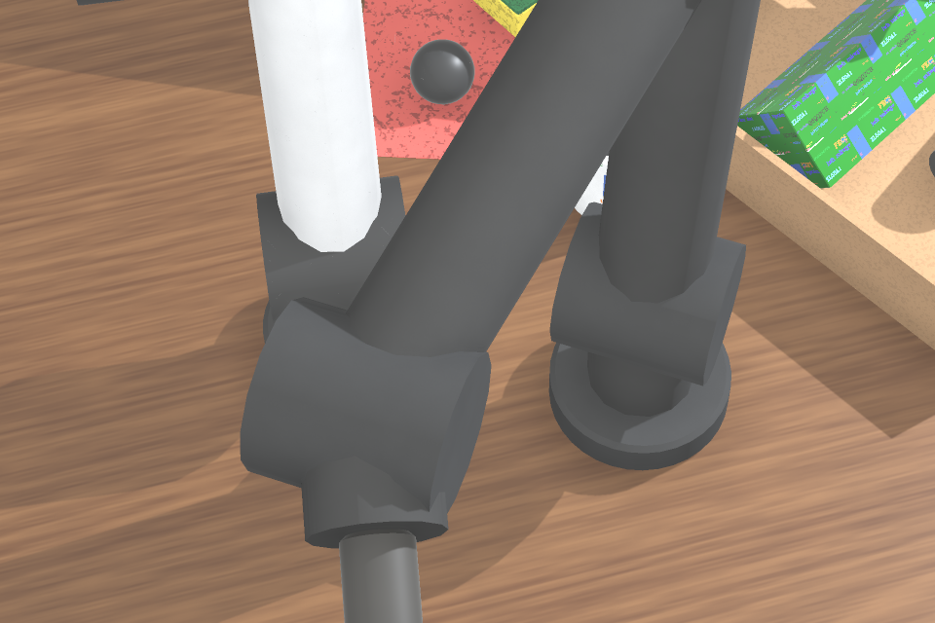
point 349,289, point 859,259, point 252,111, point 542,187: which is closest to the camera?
point 542,187

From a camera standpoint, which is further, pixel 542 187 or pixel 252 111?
pixel 252 111

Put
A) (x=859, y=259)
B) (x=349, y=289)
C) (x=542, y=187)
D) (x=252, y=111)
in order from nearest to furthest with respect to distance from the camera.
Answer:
(x=542, y=187) < (x=349, y=289) < (x=859, y=259) < (x=252, y=111)

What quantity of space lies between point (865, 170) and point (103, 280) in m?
0.61

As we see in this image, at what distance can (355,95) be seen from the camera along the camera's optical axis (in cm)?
148.3

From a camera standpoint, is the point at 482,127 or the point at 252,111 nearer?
the point at 482,127

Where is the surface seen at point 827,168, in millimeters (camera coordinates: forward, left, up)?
(1721, -275, 109)

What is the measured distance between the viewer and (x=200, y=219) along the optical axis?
1.78m

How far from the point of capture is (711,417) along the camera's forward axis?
5.391 feet

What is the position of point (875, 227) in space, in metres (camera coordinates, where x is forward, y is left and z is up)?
(1.764, -0.320, 0.066)

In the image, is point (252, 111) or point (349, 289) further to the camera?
point (252, 111)

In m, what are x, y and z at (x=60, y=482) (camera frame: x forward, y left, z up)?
(1.662, 0.300, -0.126)

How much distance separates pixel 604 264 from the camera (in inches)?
60.07

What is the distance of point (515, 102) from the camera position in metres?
1.23

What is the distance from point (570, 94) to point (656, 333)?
0.33 metres

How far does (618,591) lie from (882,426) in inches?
9.47

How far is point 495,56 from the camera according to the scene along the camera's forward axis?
1862 millimetres

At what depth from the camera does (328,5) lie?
4.658 ft

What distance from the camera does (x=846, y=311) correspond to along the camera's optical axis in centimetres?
172.9

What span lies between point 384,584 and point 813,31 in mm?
826

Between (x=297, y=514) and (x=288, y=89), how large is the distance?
34.5 centimetres

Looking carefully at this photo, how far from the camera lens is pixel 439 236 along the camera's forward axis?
1228mm

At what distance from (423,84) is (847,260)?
36.6cm
